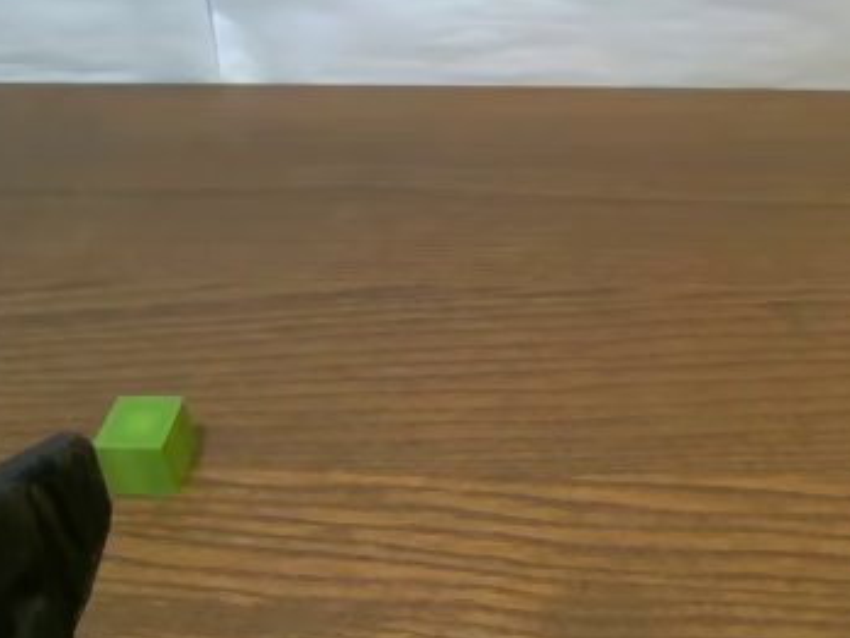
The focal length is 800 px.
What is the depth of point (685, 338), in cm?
37.8
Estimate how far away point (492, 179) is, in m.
0.507
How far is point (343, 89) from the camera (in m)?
0.627
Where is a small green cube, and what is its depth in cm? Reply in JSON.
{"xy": [142, 441], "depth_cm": 28.8}
